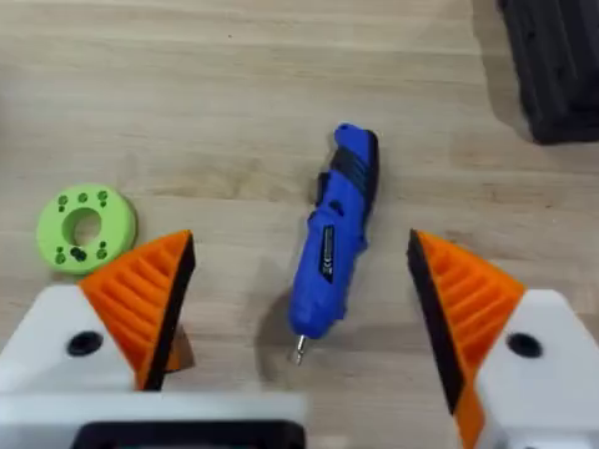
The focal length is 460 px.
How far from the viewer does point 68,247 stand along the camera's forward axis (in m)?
0.42

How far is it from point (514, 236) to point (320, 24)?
0.31 meters

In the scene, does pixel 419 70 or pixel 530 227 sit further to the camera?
pixel 419 70

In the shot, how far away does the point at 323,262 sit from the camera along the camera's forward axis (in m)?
0.39

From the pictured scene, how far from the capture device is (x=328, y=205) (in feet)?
1.36

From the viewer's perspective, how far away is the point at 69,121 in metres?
0.48

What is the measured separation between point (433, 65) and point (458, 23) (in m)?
0.06

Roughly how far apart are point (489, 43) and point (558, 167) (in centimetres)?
15.8

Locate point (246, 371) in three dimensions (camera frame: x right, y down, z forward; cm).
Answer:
(-4.8, 13.2, 41.3)

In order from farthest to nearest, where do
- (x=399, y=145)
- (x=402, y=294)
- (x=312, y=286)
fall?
(x=399, y=145)
(x=402, y=294)
(x=312, y=286)

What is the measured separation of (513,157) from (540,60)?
95 mm

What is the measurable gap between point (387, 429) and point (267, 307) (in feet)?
0.49

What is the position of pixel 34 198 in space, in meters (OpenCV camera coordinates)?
(-0.267, -0.026, 0.459)

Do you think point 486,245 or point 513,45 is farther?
point 513,45

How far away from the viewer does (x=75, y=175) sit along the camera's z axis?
1.528ft

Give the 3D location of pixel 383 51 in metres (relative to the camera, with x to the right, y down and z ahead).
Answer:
(0.093, -0.191, 0.502)

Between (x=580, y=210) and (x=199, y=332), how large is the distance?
1.273ft

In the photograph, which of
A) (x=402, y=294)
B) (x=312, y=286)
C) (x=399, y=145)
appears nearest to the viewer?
(x=312, y=286)

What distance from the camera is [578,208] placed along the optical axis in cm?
45.0

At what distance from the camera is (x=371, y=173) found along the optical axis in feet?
1.41

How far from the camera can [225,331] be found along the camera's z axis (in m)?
0.42

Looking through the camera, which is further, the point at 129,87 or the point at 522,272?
the point at 129,87

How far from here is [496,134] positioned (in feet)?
1.55
